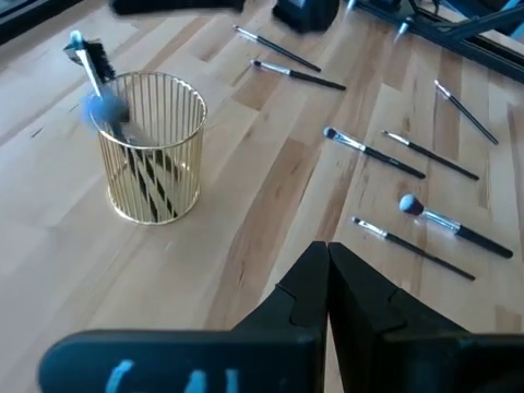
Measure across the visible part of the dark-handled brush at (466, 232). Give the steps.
True span ≈ 14.7 cm
Edges: (400, 199), (512, 255)
Apparent span = √((512 - 400)² + (255 - 199)²) = 125 px
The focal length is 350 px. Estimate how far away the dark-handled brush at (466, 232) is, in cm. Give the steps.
Depth = focal length × true span / apparent span = 350 × 14.7 / 125 = 41.2 cm
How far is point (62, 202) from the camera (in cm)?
30.3
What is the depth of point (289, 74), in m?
0.490
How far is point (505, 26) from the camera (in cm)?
62.4
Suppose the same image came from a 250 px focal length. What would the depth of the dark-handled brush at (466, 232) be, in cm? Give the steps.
Depth = focal length × true span / apparent span = 250 × 14.7 / 125 = 29.4 cm
